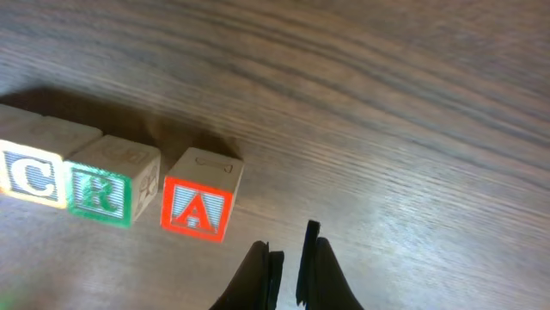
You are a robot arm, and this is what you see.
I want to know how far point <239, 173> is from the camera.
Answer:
13.5 cm
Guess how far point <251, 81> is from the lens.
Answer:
12.7 cm
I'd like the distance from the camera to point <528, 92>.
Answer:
12.2 cm
